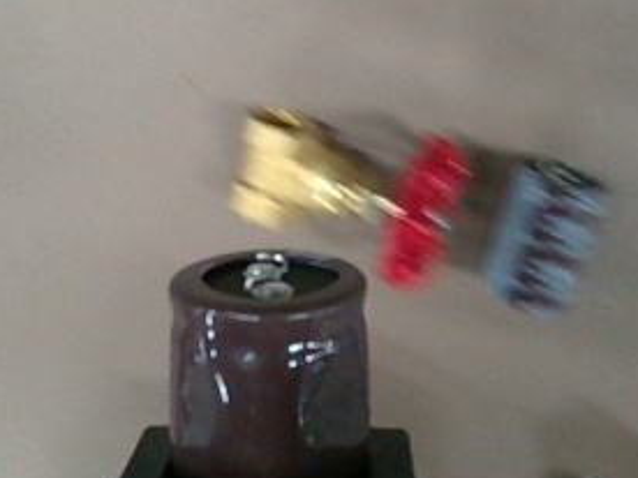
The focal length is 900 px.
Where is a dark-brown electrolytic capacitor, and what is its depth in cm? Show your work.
Position in the image: (266, 458)
Edges: (172, 465), (368, 465)
Span in pixels = 368 − 172 = 196 px
Physical span ≈ 3.0 cm
Distance = focal length × physical span / span in pixels = 900 × 3.0 / 196 = 13.8 cm
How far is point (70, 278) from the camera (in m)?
0.344
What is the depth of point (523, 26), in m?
0.301
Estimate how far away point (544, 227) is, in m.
0.293
